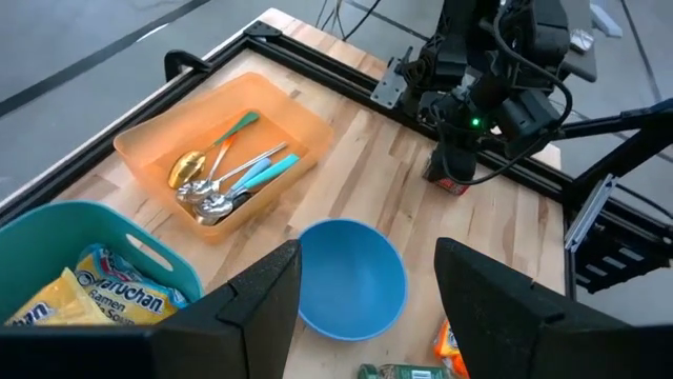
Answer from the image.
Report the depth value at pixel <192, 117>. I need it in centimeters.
52 centimeters
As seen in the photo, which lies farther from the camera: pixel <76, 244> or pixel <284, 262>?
pixel <76, 244>
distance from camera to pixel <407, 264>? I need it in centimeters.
51 centimeters
